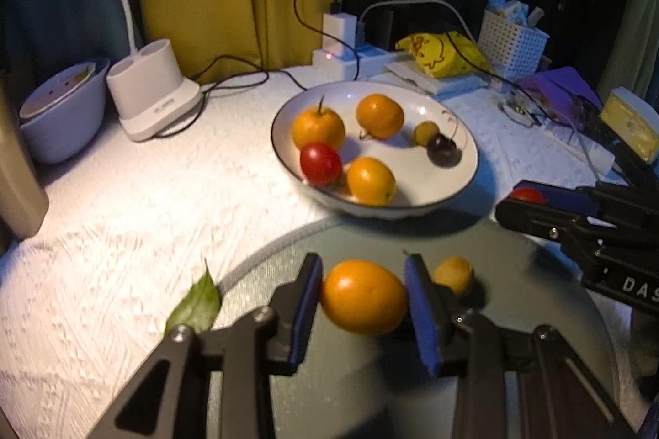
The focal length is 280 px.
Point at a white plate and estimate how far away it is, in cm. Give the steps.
Position in the image: (425, 187)
Opposite edges: (271, 134), (478, 166)
Apparent span = √((478 − 271)² + (166 − 134)²) = 209 px
Physical span ≈ 16.9 cm
Distance = focal length × physical span ÷ apparent span = 280 × 16.9 ÷ 209 = 22.6 cm
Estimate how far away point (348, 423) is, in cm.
10.7
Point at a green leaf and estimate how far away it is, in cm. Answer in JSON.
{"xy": [197, 311], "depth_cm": 13.3}
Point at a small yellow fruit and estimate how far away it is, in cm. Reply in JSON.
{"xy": [455, 273], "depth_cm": 14.9}
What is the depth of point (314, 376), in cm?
12.3
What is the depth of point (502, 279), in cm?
17.4
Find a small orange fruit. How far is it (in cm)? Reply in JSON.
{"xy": [362, 296], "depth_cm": 10.2}
